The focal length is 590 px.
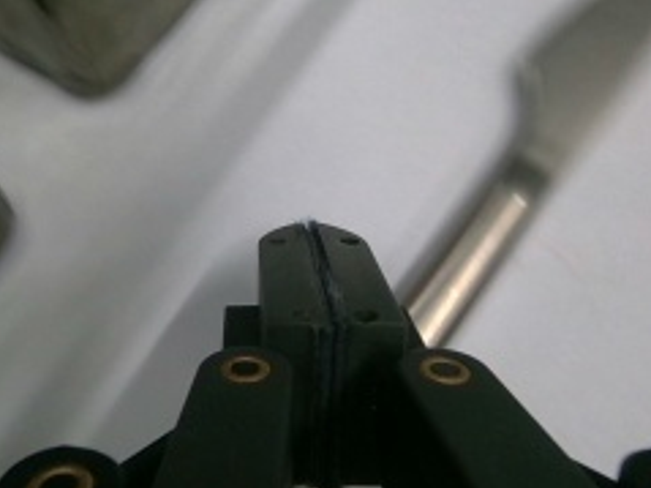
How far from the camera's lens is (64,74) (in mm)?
118

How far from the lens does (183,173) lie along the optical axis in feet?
0.39

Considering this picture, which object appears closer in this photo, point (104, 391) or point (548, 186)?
point (104, 391)

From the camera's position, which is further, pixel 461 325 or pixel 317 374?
pixel 461 325

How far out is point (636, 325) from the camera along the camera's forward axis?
0.12 metres

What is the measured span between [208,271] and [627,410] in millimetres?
81

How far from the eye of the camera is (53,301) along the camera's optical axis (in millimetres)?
106

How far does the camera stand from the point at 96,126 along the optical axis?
12.1 centimetres

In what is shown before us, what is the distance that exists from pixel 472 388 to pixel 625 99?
0.339 ft

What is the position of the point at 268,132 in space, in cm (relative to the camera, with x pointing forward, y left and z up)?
(12.7, 1.3, 2.4)

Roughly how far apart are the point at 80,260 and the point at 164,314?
0.066 ft

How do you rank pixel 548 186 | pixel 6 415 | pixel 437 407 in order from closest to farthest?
pixel 437 407 → pixel 6 415 → pixel 548 186

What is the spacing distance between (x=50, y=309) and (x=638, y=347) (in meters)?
0.11

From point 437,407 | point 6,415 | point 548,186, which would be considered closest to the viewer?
point 437,407

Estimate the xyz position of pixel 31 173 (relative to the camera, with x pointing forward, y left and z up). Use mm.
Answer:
(115, 61, 15)

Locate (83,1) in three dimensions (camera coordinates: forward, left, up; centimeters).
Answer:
(10.0, 4.3, 4.4)

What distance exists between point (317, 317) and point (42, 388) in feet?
0.19

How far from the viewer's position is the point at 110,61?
11.7cm

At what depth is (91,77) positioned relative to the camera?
0.384 ft

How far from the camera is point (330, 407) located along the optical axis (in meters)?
0.08

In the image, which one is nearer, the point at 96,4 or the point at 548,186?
the point at 96,4

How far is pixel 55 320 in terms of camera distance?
0.10 meters

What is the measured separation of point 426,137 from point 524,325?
0.04 meters
